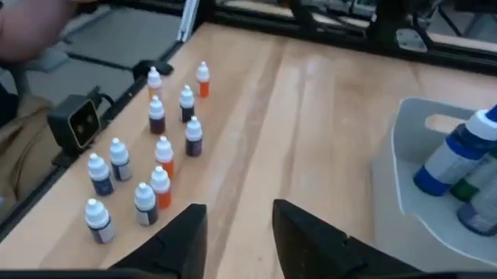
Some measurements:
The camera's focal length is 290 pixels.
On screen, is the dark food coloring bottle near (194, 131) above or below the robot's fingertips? above
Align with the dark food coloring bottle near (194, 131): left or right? left
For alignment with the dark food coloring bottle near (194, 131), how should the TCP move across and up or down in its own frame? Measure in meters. left by 0.031 and down by 0.026
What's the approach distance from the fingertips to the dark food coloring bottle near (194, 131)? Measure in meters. 0.212
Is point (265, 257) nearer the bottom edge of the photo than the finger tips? yes
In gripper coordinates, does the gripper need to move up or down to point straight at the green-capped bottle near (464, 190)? down
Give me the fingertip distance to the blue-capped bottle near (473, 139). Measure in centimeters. 27.8
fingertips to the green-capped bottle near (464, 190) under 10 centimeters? no
